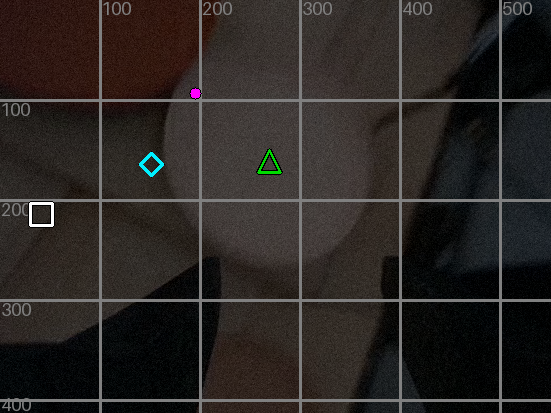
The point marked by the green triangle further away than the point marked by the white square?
yes
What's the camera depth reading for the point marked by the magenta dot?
0.323 m or so.
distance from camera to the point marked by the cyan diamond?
0.300 m or so.
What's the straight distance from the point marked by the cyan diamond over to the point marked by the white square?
About 0.093 m.
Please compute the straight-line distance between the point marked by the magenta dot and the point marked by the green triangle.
They're about 0.088 m apart.
